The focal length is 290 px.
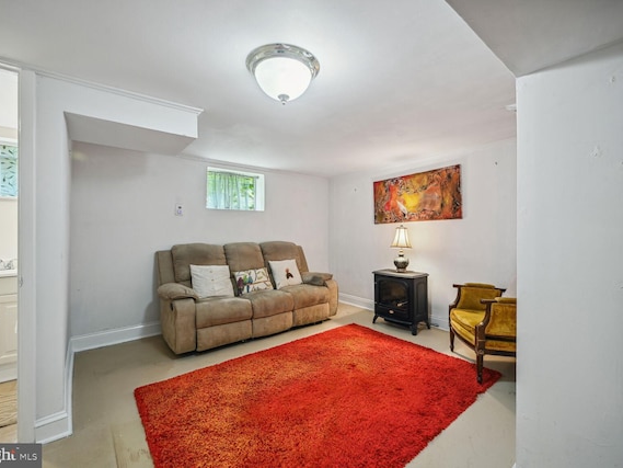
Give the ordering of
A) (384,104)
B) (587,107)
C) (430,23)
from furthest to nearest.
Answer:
(384,104), (430,23), (587,107)

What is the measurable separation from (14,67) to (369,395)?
321 cm

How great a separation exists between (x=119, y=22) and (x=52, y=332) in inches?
72.6

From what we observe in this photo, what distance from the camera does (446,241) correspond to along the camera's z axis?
3758 millimetres

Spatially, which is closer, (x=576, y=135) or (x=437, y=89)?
(x=576, y=135)

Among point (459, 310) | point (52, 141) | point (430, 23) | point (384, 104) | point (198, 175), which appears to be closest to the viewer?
point (430, 23)

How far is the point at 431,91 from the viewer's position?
2121 millimetres

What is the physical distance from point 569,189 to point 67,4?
7.39ft

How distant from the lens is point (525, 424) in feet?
3.88

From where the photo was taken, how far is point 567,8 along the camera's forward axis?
795 millimetres

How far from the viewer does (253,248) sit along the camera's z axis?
427cm

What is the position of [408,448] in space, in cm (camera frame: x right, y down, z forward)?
(56, 123, 165)

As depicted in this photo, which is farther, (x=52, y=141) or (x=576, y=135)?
(x=52, y=141)

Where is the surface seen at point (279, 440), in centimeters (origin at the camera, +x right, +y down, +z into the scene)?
(-19, 123, 173)

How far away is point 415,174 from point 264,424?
11.5 feet

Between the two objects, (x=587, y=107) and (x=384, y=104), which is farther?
(x=384, y=104)

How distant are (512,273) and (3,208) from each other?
5.29 m

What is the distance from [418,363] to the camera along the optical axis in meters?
2.71

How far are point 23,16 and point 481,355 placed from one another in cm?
356

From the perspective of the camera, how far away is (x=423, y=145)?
11.2 ft

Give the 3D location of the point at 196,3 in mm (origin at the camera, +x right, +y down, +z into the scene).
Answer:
(-516, -1034, 1309)

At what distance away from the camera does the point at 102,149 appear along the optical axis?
3305 mm

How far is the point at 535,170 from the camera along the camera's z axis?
1.13 meters
